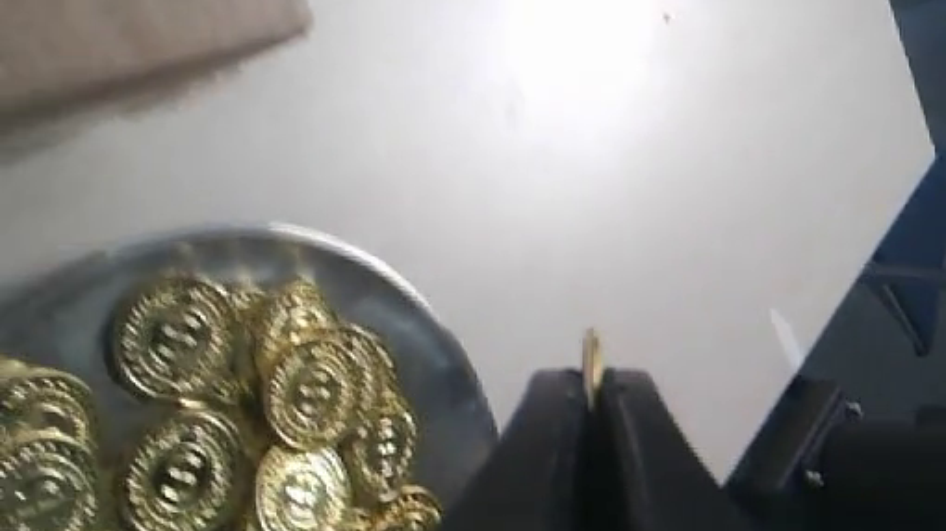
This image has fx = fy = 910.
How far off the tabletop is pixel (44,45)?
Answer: 10 cm
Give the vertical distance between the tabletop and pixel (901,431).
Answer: 7 cm
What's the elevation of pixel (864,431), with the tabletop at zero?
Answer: 5 cm
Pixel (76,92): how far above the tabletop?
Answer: 10 cm
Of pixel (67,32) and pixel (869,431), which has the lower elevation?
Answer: Pixel (869,431)
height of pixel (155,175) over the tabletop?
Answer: 0 cm
